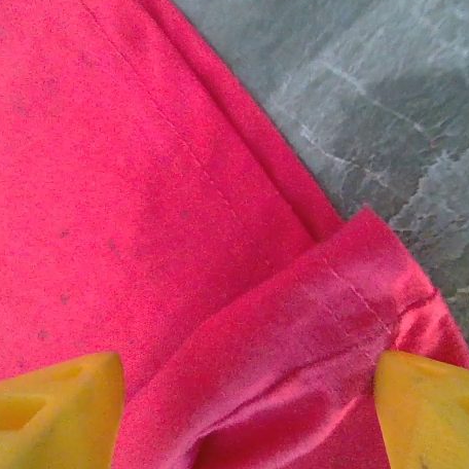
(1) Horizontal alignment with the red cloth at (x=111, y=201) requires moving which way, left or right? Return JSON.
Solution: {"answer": "left"}
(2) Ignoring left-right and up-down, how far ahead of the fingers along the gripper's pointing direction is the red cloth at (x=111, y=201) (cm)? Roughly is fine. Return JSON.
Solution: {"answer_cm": 4}
